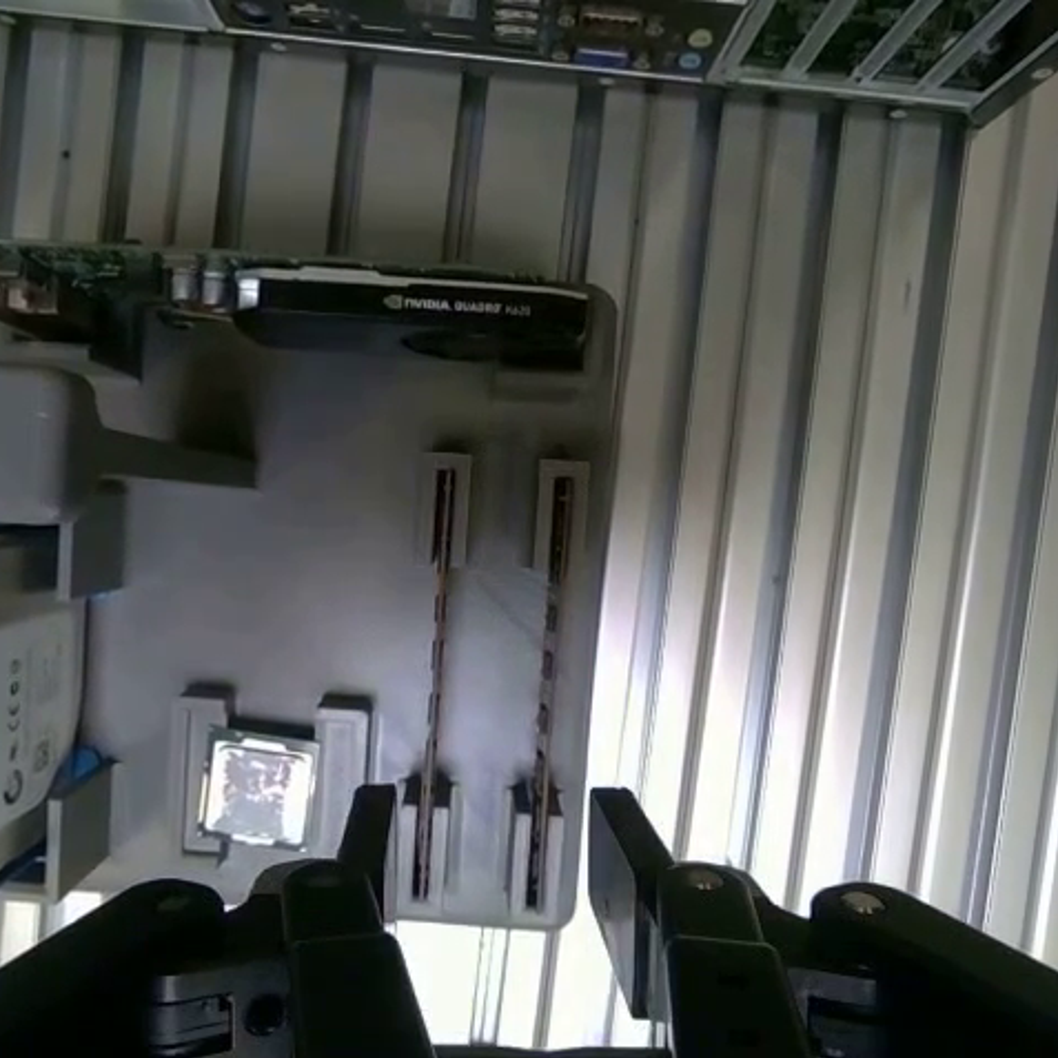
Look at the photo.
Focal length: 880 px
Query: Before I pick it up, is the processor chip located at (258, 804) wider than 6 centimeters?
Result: nope
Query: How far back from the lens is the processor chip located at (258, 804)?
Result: 28.5 centimeters
